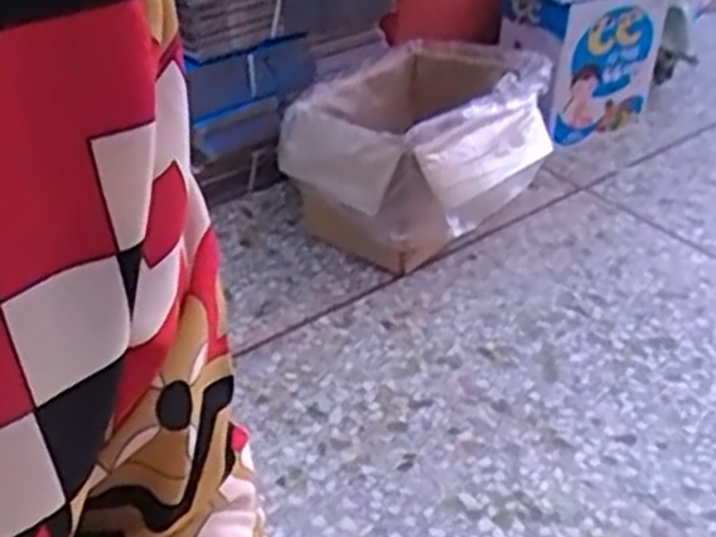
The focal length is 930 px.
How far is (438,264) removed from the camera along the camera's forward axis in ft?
5.805

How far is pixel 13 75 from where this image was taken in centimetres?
21.1

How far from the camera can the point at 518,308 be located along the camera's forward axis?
1.685m

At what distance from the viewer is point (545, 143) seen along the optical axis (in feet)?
5.895

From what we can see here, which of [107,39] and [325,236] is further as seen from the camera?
[325,236]

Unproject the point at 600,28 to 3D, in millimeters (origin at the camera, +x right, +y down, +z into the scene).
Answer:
(486, -481, 1860)

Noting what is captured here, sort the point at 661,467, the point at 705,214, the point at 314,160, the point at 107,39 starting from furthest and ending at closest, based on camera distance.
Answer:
the point at 705,214, the point at 314,160, the point at 661,467, the point at 107,39

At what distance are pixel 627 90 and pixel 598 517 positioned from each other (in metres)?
1.015

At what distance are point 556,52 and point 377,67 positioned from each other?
37.9cm

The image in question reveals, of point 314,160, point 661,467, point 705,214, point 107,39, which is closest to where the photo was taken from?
point 107,39

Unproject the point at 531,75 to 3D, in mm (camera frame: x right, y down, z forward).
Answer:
(342, -382, 1832)

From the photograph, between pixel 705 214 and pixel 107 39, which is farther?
pixel 705 214

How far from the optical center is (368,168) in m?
1.620

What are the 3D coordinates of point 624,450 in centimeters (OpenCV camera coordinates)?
(40.7, 27.8, 141.7)

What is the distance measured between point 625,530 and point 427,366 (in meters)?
0.418

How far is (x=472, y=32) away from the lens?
2.022m

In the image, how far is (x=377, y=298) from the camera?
1717 mm

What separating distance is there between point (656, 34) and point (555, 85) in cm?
27.1

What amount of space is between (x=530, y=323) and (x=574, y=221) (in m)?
0.352

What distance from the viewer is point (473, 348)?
1615 mm

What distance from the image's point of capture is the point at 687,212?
6.345 feet

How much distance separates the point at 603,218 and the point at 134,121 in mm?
1783

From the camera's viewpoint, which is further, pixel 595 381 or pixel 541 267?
pixel 541 267
